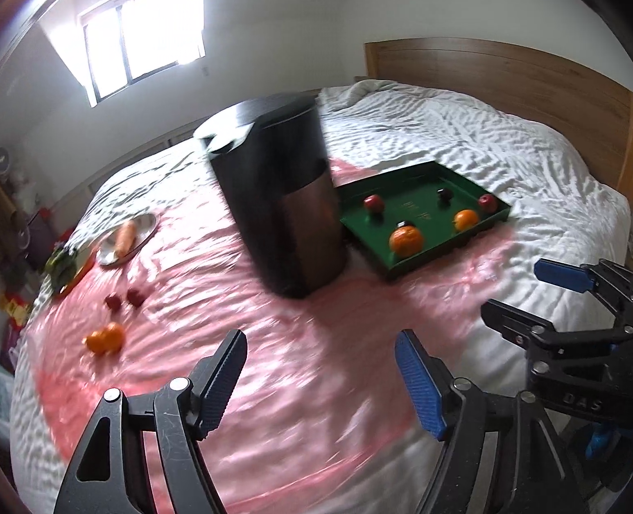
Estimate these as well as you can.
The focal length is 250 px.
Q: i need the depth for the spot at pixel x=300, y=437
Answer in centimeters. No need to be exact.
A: 17
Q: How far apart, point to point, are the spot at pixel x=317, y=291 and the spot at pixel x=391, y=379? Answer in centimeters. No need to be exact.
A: 15
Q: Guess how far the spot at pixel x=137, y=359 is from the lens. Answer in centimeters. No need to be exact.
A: 25
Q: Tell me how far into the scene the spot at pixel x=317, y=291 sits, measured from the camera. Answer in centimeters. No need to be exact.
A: 32
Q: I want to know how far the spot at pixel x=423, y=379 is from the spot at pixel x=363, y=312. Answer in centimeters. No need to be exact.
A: 19
